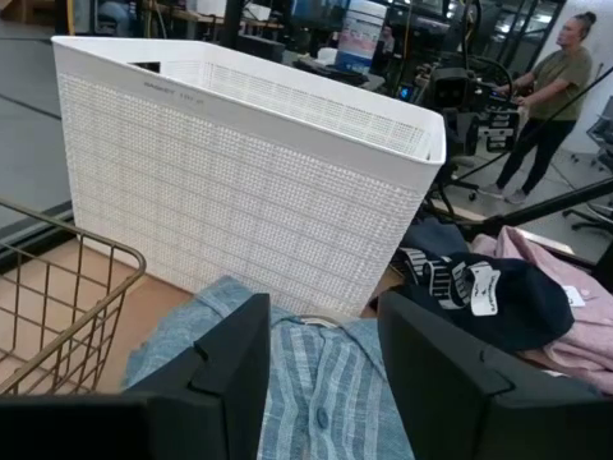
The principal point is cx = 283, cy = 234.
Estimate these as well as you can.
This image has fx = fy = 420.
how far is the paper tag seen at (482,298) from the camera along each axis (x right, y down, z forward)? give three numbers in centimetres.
[23.7, 7.6, 49.0]
